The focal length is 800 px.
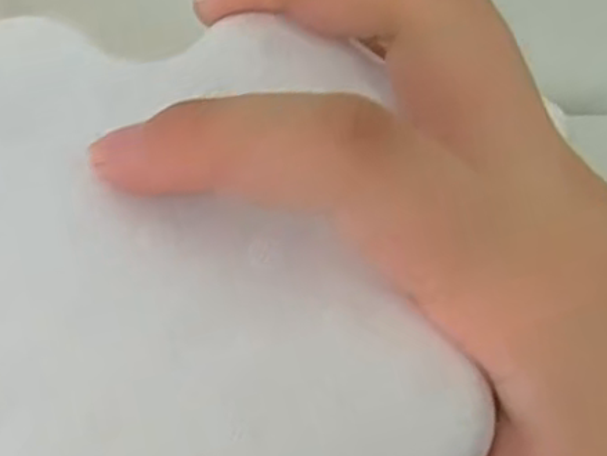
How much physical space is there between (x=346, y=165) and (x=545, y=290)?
0.126 feet

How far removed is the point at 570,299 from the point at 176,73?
8.5 cm

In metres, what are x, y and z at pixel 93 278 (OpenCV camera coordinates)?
(-0.038, 0.009, 0.141)

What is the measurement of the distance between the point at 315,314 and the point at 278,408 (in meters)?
0.018

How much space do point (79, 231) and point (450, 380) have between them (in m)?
0.072

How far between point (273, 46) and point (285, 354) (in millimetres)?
67

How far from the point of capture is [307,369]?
0.139 meters

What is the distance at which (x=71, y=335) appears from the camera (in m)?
0.136

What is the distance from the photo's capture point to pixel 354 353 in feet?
0.465

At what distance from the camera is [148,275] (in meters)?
0.142

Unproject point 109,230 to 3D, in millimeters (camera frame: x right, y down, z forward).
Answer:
(-36, 0, 145)

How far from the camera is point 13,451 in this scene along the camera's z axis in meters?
0.126

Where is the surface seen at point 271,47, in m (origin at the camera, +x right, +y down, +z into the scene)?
(-0.007, -0.037, 0.170)

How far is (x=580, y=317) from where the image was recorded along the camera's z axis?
0.452 ft

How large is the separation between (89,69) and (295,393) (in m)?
0.078

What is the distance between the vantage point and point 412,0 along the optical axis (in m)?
0.154

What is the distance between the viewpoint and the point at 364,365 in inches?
5.57

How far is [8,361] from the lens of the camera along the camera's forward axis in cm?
13.2
